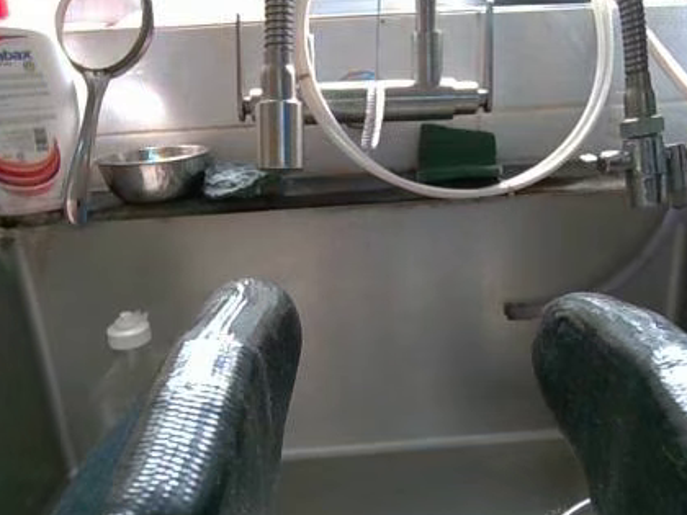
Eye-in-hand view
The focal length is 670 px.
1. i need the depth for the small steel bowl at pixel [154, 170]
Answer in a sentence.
From the viewpoint of this photo, the small steel bowl at pixel [154, 170] is 48.2 cm away.
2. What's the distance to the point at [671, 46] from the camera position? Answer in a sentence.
In camera coordinates, the point at [671, 46] has a depth of 50.5 cm.
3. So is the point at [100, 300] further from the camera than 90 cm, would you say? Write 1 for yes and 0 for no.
0
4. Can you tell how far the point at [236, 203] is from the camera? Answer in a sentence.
From the viewpoint of this photo, the point at [236, 203] is 48.5 cm away.
